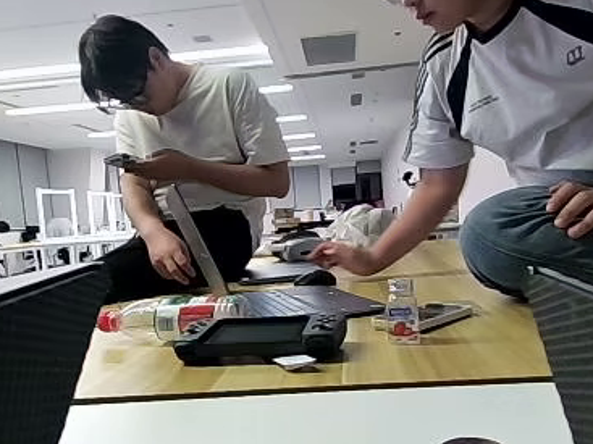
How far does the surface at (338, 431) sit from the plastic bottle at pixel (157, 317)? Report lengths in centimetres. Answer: 39.5 cm.
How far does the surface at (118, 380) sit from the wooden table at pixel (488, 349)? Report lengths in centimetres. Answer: 41.9 cm.
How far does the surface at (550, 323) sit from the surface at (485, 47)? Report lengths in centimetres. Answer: 91.0 cm.
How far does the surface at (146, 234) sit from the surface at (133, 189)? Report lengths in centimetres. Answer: 15.6 cm.
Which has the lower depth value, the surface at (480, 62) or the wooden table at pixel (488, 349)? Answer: The wooden table at pixel (488, 349).
